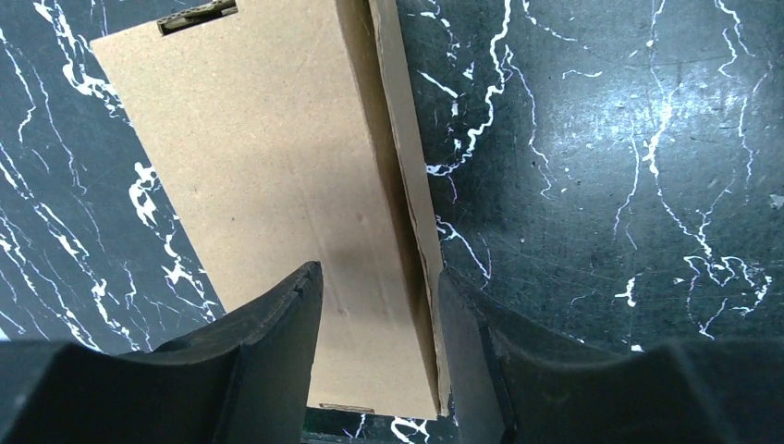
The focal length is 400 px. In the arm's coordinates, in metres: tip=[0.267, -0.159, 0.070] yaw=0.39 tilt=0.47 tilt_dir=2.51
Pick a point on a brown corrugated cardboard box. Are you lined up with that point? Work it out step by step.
Brown corrugated cardboard box: pixel (251, 92)
Going straight down, the gripper lands at: (378, 273)
Error right in the image ≈ -0.038 m
Error up in the image ≈ 0.064 m
Image right, in the arm's axes = (cos(yaw), sin(yaw)) = (cos(0.39), sin(0.39)) = (0.925, 0.380)
Image up, in the arm's axes = (-sin(yaw), cos(yaw)) = (-0.380, 0.925)
Move = error right * image right + error up * image up = -0.038 * (0.925, 0.380) + 0.064 * (-0.380, 0.925) = (-0.059, 0.045) m
New position = tip + move = (0.267, -0.159) + (-0.059, 0.045) = (0.208, -0.114) m
Distance to move = sqrt((-0.059)^2 + 0.045^2) = 0.074 m
Lined up (within 0.02 m)? 0.074 >= 0.02, so no
